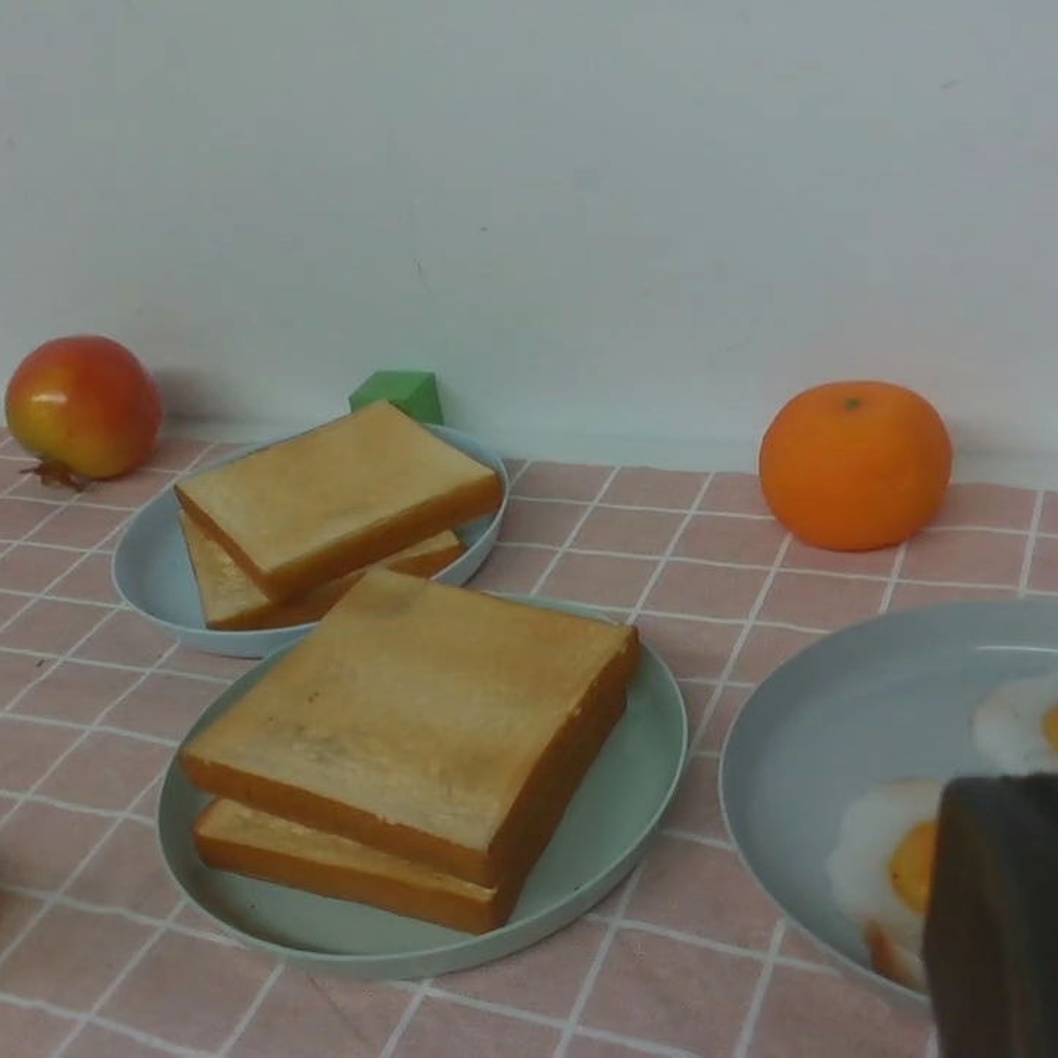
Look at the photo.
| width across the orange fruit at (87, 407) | 78 millimeters. |
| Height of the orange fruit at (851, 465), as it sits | 59 millimeters. |
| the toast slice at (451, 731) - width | 114 millimeters. |
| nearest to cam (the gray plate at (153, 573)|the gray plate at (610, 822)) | The gray plate at (610, 822). |
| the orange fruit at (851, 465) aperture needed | 76 millimeters. |
